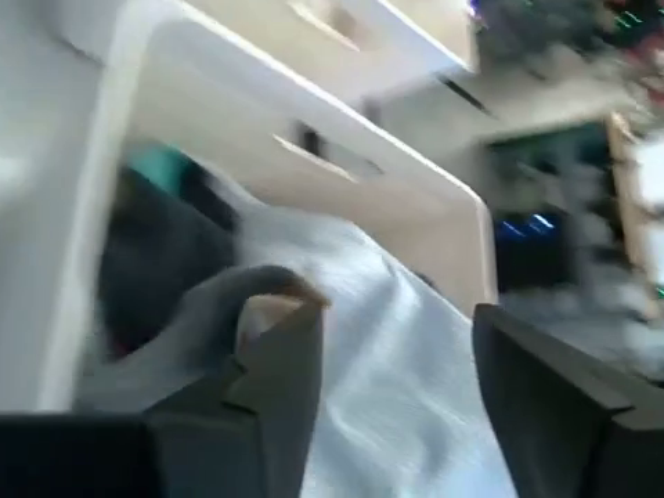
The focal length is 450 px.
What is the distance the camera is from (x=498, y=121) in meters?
3.310

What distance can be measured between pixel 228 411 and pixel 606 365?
0.058m

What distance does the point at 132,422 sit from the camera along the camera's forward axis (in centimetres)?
3.6

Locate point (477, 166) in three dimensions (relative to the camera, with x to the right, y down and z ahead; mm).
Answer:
(1019, -573, 3077)

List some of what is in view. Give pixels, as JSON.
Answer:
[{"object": "grey-blue fabric", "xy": [388, 374]}]

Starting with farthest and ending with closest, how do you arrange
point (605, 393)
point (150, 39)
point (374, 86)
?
point (374, 86)
point (150, 39)
point (605, 393)

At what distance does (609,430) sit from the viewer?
0.186 feet

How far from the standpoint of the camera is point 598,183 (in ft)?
8.682

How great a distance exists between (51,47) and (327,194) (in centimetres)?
24.3

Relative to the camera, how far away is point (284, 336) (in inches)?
3.24

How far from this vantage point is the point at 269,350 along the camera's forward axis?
0.251 ft

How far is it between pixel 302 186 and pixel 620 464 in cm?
29.6

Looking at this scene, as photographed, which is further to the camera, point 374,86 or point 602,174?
point 602,174

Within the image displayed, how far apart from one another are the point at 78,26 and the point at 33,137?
0.087 m

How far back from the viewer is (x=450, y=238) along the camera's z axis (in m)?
0.376

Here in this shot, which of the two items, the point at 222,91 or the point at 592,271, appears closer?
the point at 222,91

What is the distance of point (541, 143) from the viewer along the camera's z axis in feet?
9.496

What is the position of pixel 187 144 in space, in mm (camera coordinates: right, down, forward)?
(-87, -63, 277)
